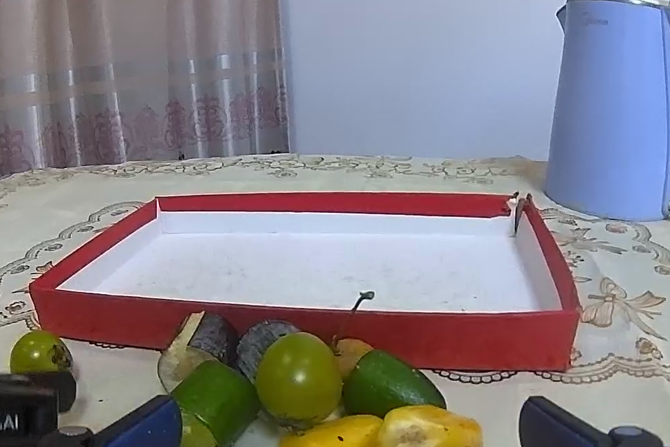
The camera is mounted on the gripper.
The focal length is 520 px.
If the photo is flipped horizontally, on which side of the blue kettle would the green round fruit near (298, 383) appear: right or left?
right
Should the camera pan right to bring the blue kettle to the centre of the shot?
yes
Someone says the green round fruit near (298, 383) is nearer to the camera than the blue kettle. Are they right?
yes
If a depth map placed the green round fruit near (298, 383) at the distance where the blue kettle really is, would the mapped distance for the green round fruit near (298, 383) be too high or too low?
too high
